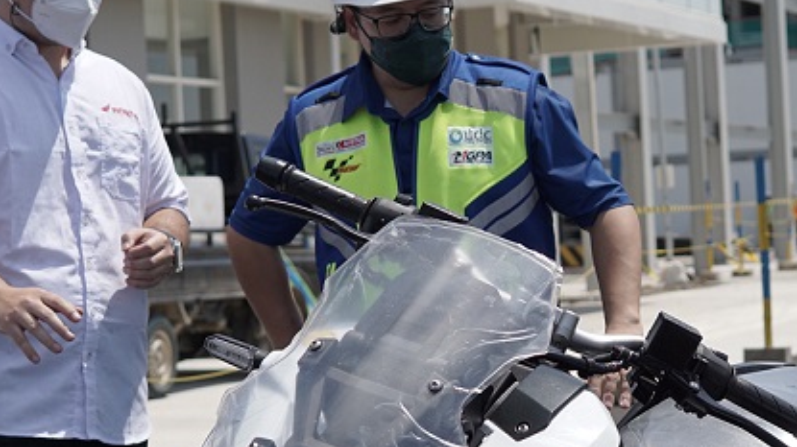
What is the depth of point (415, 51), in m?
3.658
